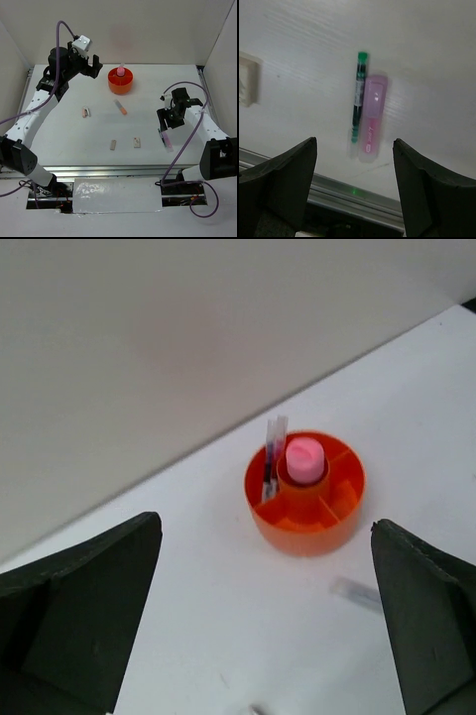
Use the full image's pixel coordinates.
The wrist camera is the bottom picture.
1. The pink glue stick @ [305, 459] width? Answer in cm. Digits only.
4.4
2. For this image, determine the depth of the pink glue stick @ [305, 459]. Answer in cm. Digits only.
42.2
